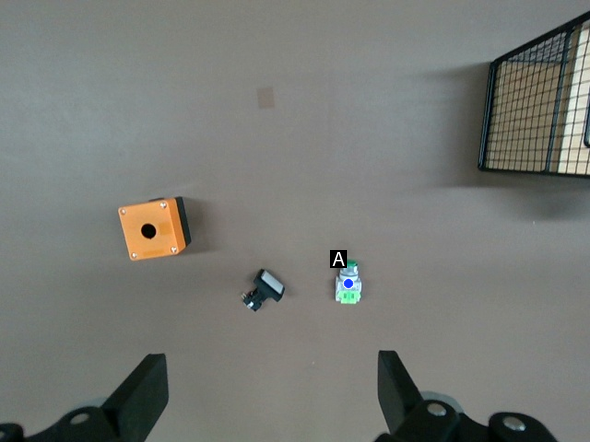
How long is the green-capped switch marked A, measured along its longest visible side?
6.7 cm
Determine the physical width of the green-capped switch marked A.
3.9 cm
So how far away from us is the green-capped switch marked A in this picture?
55.0 cm
